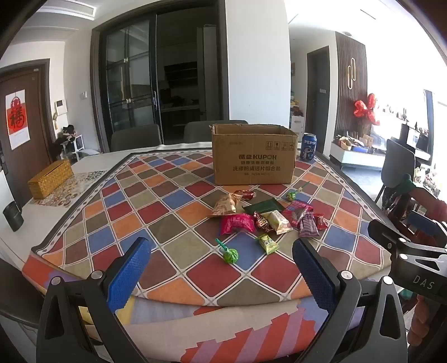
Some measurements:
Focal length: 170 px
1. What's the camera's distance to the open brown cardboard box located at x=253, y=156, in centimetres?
43.7 centimetres.
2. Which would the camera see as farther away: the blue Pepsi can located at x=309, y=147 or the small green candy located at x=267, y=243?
The blue Pepsi can.
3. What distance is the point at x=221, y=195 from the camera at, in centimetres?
45.3 centimetres.
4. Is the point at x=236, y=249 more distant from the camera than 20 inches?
Nope.
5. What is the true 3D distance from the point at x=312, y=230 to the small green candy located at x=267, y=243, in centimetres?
10.8 centimetres.
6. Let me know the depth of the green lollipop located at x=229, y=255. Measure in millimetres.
260 millimetres.
